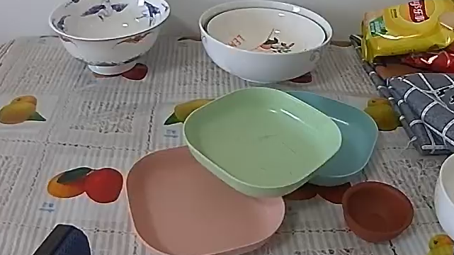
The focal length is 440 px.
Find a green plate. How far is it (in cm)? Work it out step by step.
Location: (263, 142)
Opposite edges: (212, 102), (311, 174)
Size in the image = √((311 − 212)² + (174 − 102)²) = 122 px
Real size ≈ 13.3 cm
Distance = focal length × real size / size in the image = 440 × 13.3 / 122 = 48.0 cm
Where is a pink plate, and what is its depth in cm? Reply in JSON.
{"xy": [188, 214], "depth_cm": 40.5}
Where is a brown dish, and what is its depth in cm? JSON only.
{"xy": [377, 212], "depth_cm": 42.0}
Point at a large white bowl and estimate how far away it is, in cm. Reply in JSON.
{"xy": [254, 64], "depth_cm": 57.2}
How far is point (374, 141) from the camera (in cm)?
48.9
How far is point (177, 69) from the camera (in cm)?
63.7
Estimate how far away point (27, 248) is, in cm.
34.6
